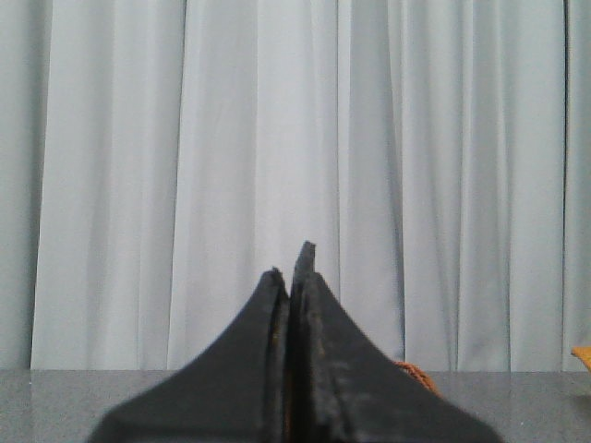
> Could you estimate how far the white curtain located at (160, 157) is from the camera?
About 82.6cm
